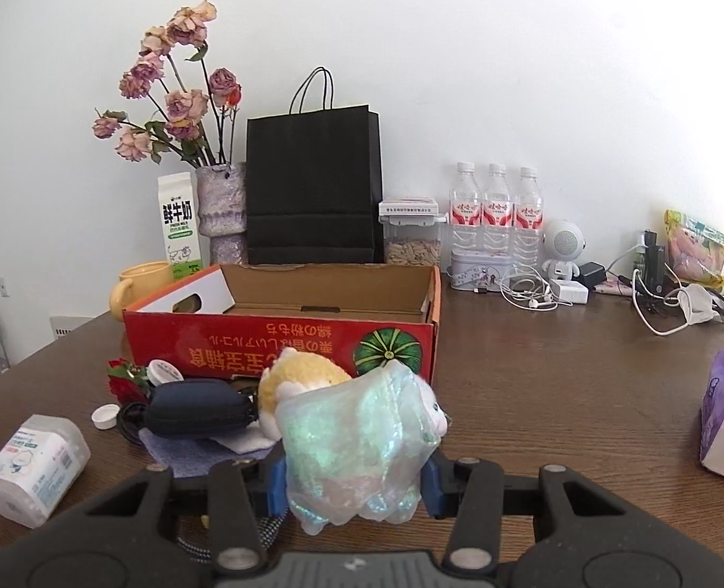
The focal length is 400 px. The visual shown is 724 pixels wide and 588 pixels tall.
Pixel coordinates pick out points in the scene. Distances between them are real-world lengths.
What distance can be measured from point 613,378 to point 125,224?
114.5cm

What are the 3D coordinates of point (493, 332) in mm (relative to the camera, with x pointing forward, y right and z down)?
(492, 170, 46)

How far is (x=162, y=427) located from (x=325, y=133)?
2.003ft

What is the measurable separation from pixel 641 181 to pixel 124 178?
125.9cm

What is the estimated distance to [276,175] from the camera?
725mm

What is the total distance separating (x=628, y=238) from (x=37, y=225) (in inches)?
68.83

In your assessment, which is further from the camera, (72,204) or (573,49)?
(72,204)

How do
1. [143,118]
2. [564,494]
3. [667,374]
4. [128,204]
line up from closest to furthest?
1. [564,494]
2. [667,374]
3. [143,118]
4. [128,204]

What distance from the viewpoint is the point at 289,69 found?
0.759 metres

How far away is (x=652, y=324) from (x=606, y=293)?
0.157 meters

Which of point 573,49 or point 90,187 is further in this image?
point 90,187

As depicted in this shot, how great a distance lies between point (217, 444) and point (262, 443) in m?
0.036

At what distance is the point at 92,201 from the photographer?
0.965 m

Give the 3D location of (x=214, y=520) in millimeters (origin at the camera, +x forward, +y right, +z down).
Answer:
(61, -28, 41)

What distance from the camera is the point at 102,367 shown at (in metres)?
0.411

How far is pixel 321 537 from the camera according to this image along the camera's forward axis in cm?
19.4

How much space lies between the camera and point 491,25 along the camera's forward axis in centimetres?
64.7

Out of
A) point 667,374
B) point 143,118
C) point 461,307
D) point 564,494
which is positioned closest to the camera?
point 564,494

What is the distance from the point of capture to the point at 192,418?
0.689ft

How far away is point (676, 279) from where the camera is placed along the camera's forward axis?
2.056ft

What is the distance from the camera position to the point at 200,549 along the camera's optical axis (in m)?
0.166

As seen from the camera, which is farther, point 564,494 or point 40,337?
point 40,337

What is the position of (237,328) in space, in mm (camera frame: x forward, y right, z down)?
(350, -114, 30)
